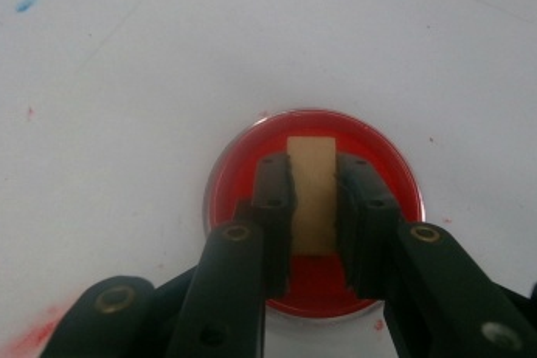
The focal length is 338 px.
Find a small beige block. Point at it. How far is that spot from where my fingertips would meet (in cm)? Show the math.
Where the fingertips would meet: at (310, 197), depth ≈ 11.2 cm
Small beige block: at (313, 193), depth ≈ 9.8 cm
Forward = object depth - fingertip depth = 9.8 - 11.2 = -1.4 cm
Right of the fingertips ≈ 0.0 cm
Down from the fingertips ≈ -0.2 cm
Distance = √(forward² + right² + down²) = √((-1.4)² + 0.0² + (-0.2)²) = 1.4 cm
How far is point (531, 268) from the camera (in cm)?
13.1
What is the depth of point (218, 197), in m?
0.119
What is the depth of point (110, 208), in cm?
13.2
